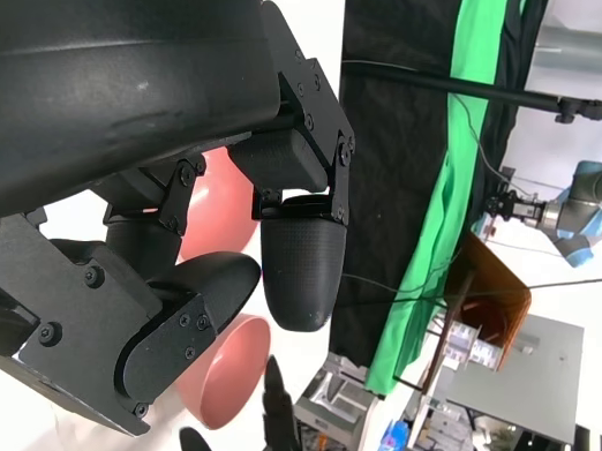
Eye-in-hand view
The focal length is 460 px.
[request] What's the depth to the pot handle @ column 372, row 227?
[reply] Pot handle not visible
[request] Find the green backdrop cloth. Give the pixel, then the depth in cm.
[reply] column 450, row 192, 88.7 cm
[request] At which pixel can you see a black boom pole, and how far away, in cm?
[reply] column 468, row 84, 73.1 cm
[request] distance from camera to the surface at column 368, row 301?
[reply] 99.2 cm
